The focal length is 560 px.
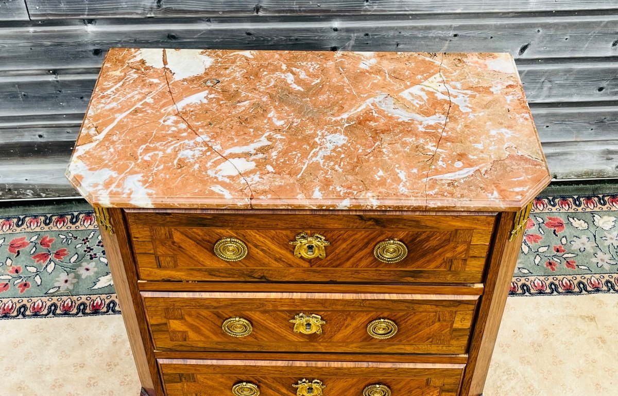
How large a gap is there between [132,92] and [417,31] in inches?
44.0

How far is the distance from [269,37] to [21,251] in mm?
1453

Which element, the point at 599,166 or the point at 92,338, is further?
the point at 599,166

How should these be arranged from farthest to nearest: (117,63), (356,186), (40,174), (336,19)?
1. (40,174)
2. (336,19)
3. (117,63)
4. (356,186)

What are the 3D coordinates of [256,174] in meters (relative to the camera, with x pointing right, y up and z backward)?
(-0.13, 0.06, -1.34)

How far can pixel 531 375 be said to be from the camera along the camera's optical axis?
6.92 ft

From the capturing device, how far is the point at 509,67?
1650 mm

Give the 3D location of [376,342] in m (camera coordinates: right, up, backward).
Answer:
(0.19, -0.42, -1.62)

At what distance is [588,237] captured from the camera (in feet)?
8.38

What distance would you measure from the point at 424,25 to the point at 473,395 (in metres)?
1.32

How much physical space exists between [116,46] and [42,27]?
0.27 metres

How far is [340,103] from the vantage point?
1539 mm

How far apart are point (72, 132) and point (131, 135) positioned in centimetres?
116

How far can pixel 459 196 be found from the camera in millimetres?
1283

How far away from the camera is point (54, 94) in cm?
231

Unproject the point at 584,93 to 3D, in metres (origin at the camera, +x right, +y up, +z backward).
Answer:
(1.19, 0.45, -2.42)

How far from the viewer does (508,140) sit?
1.43 metres

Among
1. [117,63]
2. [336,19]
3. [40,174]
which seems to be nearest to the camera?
[117,63]

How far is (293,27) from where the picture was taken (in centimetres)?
210

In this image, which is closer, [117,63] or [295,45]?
[117,63]

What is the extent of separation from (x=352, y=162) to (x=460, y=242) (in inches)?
13.2

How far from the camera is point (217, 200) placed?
1283 mm

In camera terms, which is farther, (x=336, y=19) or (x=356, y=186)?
(x=336, y=19)
